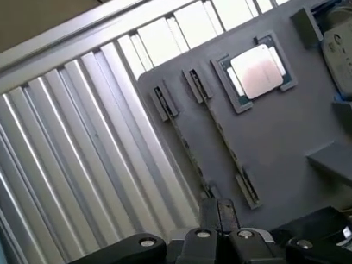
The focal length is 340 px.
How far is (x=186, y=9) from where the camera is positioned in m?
0.328

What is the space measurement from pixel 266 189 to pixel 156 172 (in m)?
0.109

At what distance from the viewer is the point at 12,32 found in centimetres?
116.8

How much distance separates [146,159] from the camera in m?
0.346

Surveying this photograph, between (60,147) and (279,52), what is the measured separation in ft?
0.766

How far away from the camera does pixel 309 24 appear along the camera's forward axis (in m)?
0.285

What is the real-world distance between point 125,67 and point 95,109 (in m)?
0.051

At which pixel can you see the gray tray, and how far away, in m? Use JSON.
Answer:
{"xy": [292, 133], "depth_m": 0.327}

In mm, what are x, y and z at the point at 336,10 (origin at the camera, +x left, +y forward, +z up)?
(-126, 257, 96)

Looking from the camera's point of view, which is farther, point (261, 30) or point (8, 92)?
point (8, 92)

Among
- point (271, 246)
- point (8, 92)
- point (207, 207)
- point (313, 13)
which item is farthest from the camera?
point (8, 92)

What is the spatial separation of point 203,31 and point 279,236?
0.202 metres

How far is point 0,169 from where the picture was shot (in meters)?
0.350

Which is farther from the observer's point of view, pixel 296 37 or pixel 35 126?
pixel 35 126

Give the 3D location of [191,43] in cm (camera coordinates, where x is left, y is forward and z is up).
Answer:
(-1.5, 33.0, 8.7)

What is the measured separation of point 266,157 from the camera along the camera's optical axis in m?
0.330

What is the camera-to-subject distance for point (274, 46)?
311 millimetres

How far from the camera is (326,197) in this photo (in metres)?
0.332
